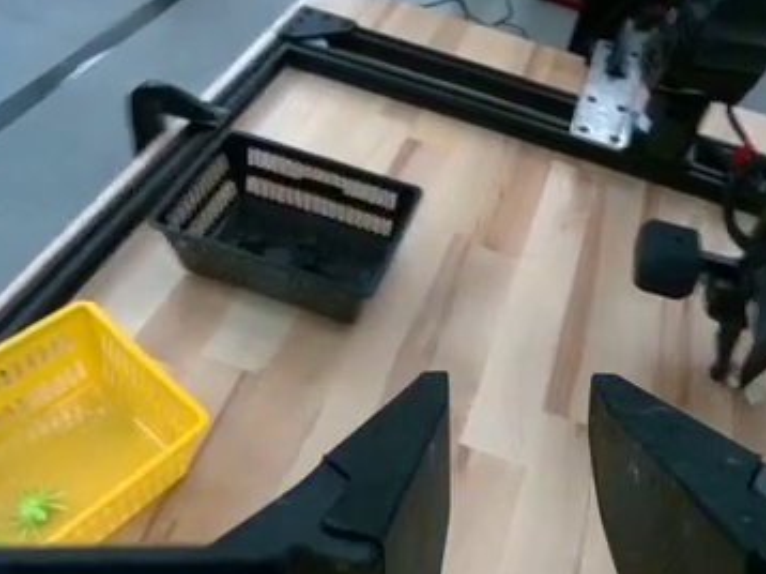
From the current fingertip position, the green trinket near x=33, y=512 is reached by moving 23.4 centimeters left, 18.1 centimeters down and 19.9 centimeters forward.
